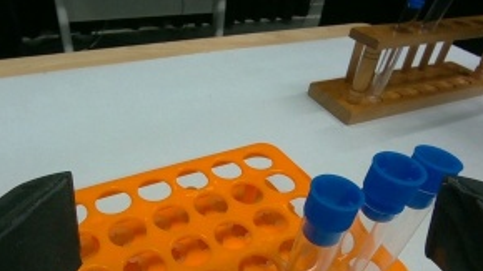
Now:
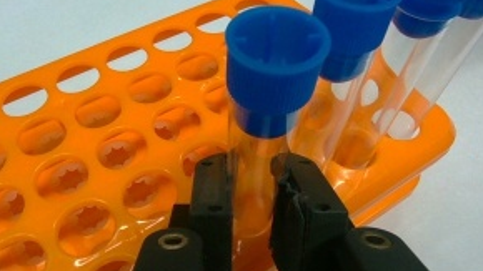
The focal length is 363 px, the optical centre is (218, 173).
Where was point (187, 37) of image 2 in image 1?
[204, 177]
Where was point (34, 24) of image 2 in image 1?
[70, 139]
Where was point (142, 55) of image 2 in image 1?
[167, 187]
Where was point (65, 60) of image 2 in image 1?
[106, 184]
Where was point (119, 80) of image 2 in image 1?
[148, 207]
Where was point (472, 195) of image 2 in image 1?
out of view
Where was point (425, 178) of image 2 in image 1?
out of view
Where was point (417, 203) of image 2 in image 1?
out of view
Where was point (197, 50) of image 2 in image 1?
[212, 190]
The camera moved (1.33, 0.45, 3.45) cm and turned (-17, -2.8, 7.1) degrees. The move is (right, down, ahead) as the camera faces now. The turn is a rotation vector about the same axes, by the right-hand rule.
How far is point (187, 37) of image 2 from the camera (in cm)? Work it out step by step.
Same point in image 1: (204, 177)
Lens distortion: small
With the camera's turn undone = (204, 177) rotated by (17, 2.8, -7.1) degrees = (215, 67)
Shift in y = 67 − 37 = 30 px
Pixels from centre = 67 − 173 = -106 px
Depth = (focal length × move down − pixels from centre × move ahead) / shift = (363 × 0.45 − (-106) × 3.45) / 30 = (163.35 − (-365.7)) / 30 = 529.05 / 30 = 17.6 cm
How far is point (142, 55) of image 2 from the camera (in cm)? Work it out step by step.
Same point in image 1: (167, 187)
Lens distortion: small
With the camera's turn undone = (167, 187) rotated by (17, 2.8, -7.1) degrees = (179, 83)
Shift in x = 179 − 142 = 37 px
Pixels from centre = 179 − 218 = -39 px
Depth = (focal length × move right − pixels from centre × move ahead) / shift = (363 × 1.33 − (-39) × 3.45) / 37 = (482.79 − (-134.55)) / 37 = 617.34 / 37 = 16.7 cm
